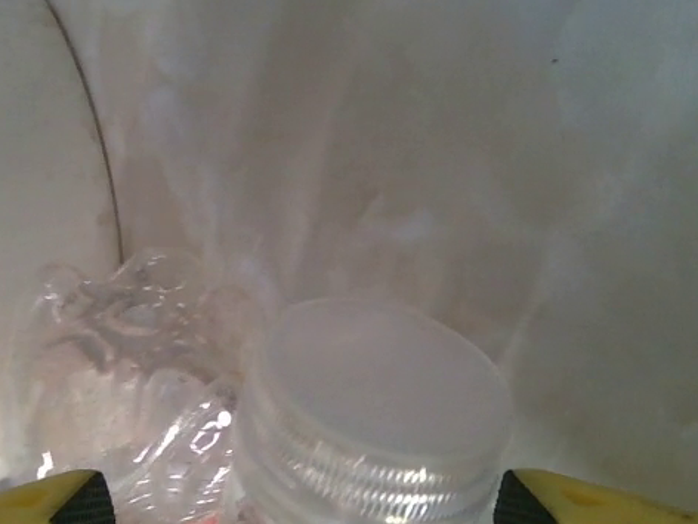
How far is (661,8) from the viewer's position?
8.2 centimetres

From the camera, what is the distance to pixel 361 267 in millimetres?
123

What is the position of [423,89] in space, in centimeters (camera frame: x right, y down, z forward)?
(1.3, -3.1, 10.7)

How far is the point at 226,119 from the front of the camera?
0.464 feet

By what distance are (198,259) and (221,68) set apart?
0.052 meters

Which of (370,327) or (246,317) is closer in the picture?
(370,327)

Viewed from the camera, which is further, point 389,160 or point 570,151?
point 389,160

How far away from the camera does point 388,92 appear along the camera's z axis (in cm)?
11.1

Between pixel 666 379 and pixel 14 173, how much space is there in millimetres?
162

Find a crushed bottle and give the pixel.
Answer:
(132,361)

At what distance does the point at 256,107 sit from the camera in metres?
0.134

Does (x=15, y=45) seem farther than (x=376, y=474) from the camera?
Yes

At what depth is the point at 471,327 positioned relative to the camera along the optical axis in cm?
11.0

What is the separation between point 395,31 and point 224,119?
0.052 metres

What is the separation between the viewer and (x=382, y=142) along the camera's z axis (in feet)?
0.375

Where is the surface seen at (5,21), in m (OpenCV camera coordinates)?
(-0.103, -0.072, 0.167)

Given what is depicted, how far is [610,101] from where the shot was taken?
8.8cm

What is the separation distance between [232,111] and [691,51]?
0.094m
